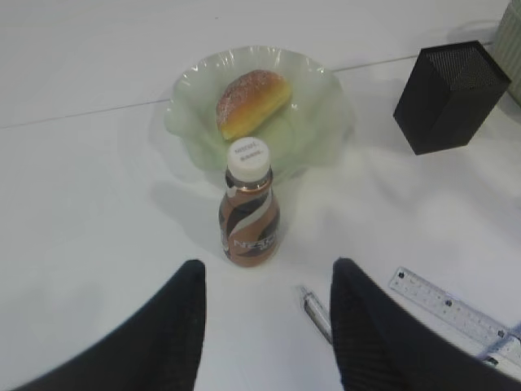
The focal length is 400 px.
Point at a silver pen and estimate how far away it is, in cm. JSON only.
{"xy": [312, 305], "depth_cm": 38.8}
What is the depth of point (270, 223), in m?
0.352
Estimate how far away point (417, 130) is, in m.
0.491
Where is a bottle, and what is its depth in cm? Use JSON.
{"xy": [248, 211], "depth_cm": 32.8}
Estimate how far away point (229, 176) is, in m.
0.308
